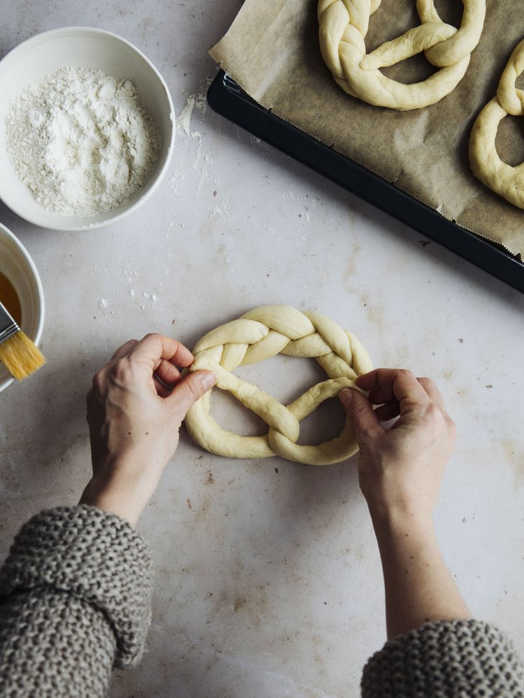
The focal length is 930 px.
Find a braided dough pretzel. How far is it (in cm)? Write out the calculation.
Location: (279, 417)
Opposite edges: (191, 435), (351, 335)
Span in pixels = √((351 - 191)² + (435 - 335)²) = 189 px
Actual span ≈ 17.7 cm
Distance = focal length · actual span / span in pixels = 930 · 17.7 / 189 = 87.1 cm
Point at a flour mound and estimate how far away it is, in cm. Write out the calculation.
Location: (81, 142)
Opposite edges: (10, 105), (149, 175)
Span in pixels = √((149 - 10)² + (175 - 105)²) = 156 px
Actual span ≈ 14.2 cm
Distance = focal length · actual span / span in pixels = 930 · 14.2 / 156 = 84.7 cm
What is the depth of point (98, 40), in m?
0.847
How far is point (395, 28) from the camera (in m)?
0.894
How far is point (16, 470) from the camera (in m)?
0.874
